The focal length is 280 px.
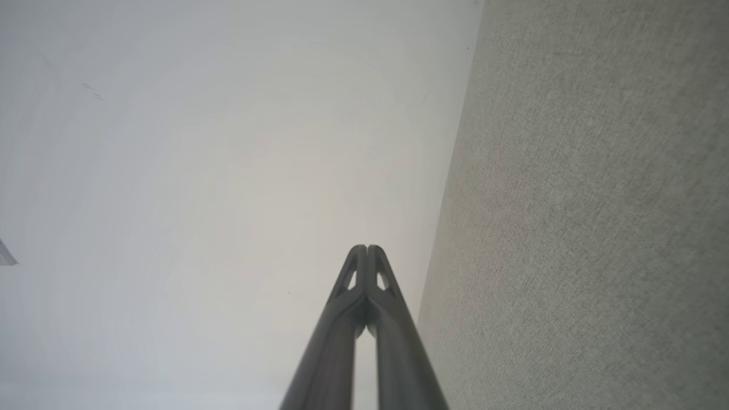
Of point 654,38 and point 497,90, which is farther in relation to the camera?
point 497,90

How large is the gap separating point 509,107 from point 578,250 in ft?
0.442

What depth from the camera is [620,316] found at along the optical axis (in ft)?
0.446

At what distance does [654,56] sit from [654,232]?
0.255 feet

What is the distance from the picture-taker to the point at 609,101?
140mm

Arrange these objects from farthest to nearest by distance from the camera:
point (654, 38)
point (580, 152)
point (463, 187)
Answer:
point (463, 187)
point (580, 152)
point (654, 38)

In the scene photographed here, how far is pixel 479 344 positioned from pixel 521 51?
271 millimetres

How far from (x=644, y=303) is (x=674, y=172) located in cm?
6.0

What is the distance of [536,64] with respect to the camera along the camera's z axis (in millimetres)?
201

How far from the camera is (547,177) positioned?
188 mm

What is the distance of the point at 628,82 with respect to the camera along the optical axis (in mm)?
129

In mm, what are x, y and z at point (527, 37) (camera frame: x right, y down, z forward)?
(126, -131, 213)

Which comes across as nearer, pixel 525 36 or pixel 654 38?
pixel 654 38

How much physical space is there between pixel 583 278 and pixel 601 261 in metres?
0.017

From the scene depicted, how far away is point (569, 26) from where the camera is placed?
16.7cm

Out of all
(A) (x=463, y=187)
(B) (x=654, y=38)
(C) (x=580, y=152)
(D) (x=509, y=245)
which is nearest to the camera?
(B) (x=654, y=38)

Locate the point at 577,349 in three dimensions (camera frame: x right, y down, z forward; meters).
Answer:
(0.125, 0.084, 0.162)

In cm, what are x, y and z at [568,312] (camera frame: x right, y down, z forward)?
(12.3, 6.4, 16.9)

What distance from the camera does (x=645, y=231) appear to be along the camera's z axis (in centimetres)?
12.3

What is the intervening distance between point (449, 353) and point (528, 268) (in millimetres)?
220

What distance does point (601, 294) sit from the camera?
0.146 metres

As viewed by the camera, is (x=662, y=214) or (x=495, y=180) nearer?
(x=662, y=214)

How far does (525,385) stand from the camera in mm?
208
